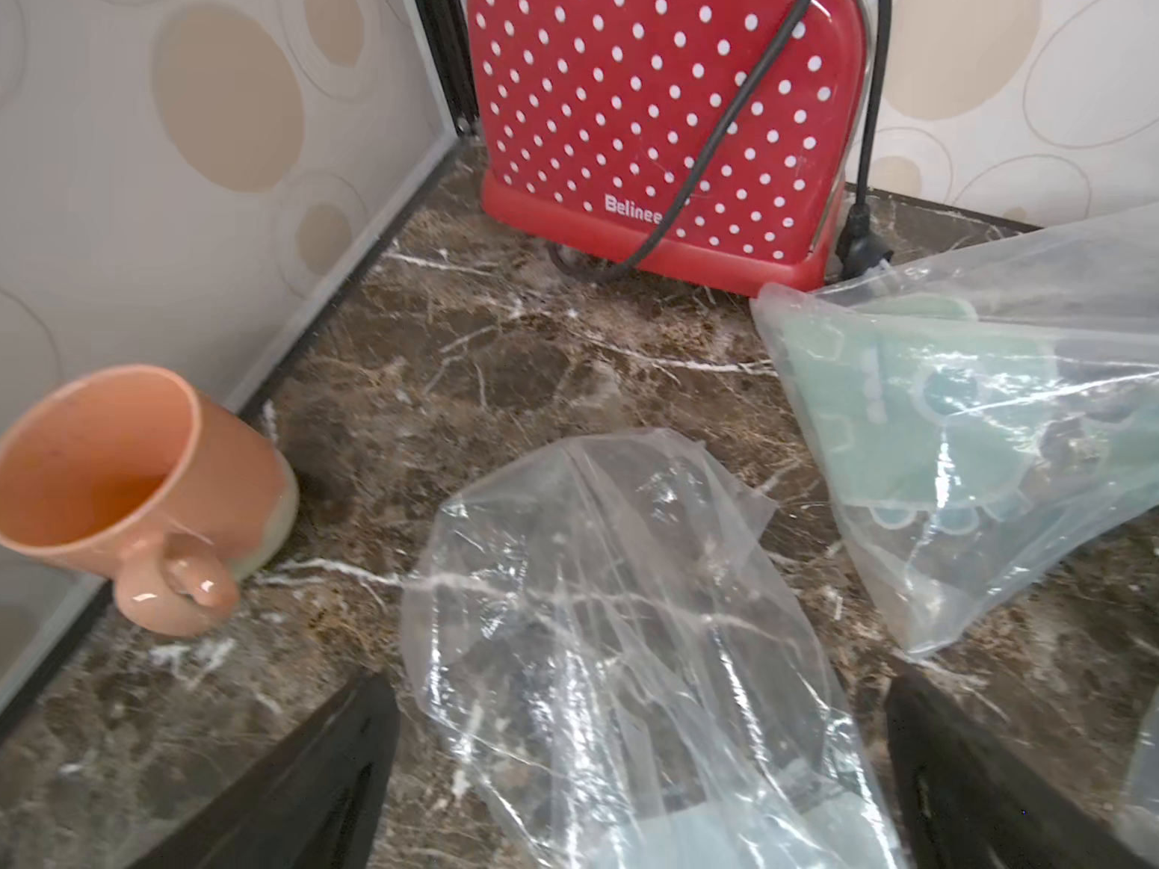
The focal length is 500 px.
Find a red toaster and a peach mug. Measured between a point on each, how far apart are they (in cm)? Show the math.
Red toaster: pixel (613, 63), depth ≈ 29.0 cm
Peach mug: pixel (110, 456), depth ≈ 26.3 cm
Offset in the image plane ≈ 33.7 cm
Depth offset = 29.0 - 26.3 = 2.7 cm
Distance = sqrt(offset in the image plane^2 + depth offset^2) = sqrt(33.7^2 + 2.7^2) = 33.8 cm
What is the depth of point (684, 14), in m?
0.26
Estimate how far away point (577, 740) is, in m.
0.25
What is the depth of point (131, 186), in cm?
30.2
